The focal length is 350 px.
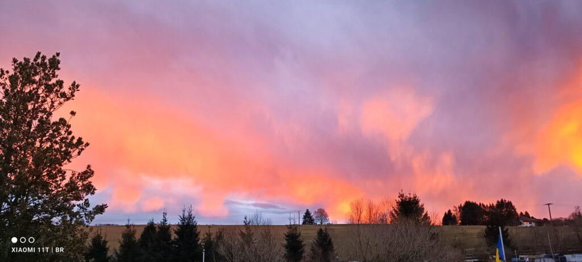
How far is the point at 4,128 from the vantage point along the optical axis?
949cm

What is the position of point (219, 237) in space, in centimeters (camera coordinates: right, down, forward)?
(-820, 1221, 4050)

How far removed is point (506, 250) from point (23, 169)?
6633cm

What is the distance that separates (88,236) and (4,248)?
2.15m

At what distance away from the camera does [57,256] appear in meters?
9.85

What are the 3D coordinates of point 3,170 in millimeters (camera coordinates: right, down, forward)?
(-7482, 1036, 9180)

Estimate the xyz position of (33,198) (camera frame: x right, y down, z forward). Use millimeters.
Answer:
(-7038, 1831, 9625)

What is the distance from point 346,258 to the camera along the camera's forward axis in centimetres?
4072

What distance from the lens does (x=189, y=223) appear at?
31766 millimetres

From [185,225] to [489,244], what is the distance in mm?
54077

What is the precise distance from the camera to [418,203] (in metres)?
41.1

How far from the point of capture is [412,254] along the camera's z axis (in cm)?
3117

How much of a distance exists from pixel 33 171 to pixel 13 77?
269 centimetres

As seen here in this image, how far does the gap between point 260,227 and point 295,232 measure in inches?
230

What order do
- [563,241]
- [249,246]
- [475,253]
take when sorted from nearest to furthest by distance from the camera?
[249,246], [475,253], [563,241]

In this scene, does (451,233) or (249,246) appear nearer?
(249,246)

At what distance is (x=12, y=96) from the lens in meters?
9.69

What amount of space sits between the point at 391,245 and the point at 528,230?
64.3 meters

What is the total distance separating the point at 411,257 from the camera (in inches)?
1217

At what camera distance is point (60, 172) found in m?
10.1

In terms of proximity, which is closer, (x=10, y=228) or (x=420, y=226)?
(x=10, y=228)

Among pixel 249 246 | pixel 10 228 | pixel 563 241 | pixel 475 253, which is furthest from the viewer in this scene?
pixel 563 241

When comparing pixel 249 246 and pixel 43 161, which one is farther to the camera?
pixel 249 246
